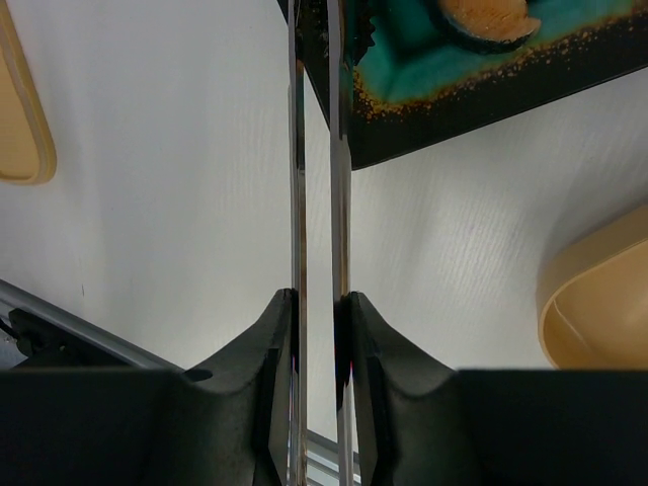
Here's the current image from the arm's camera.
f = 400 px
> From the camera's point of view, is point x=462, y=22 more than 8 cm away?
yes
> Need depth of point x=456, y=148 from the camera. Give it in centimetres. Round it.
22 cm
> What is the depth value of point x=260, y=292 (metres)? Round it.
0.32 m
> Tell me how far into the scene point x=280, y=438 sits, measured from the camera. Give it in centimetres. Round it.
10 cm
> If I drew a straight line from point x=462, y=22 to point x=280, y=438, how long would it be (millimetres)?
192 mm
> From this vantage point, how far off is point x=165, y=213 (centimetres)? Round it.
33 cm
